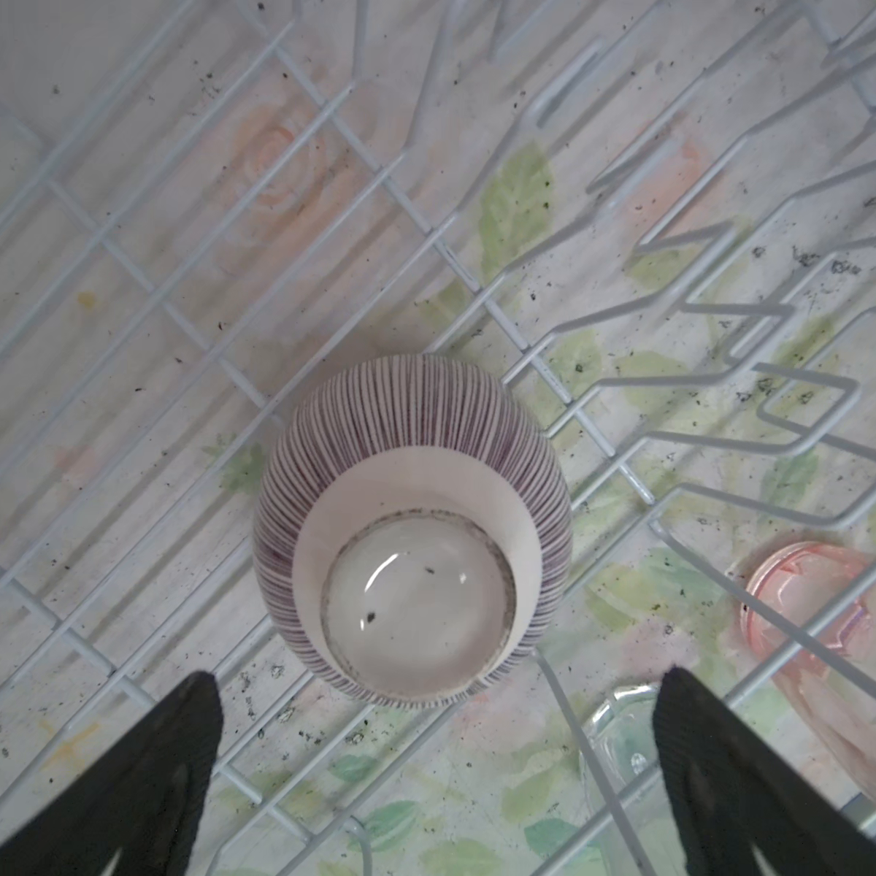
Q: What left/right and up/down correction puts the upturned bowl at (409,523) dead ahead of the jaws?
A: left 0.7 cm, then up 1.3 cm
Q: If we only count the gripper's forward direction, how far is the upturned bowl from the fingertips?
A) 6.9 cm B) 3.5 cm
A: B
